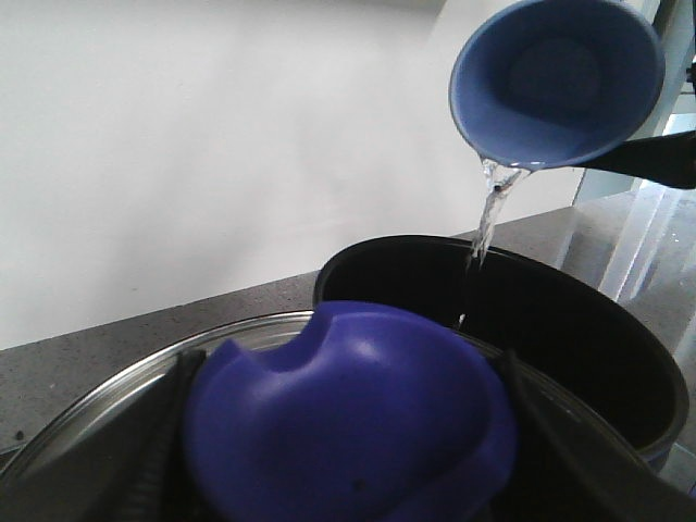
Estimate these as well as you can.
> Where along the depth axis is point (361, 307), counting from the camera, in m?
Roughly 0.10 m from the viewpoint.
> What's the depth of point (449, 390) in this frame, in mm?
That's 89 mm.
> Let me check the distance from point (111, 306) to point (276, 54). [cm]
I get 24 cm.
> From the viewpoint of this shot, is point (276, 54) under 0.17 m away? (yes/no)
No
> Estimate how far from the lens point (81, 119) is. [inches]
I'd estimate 14 in.
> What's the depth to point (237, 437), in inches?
Around 3 in.
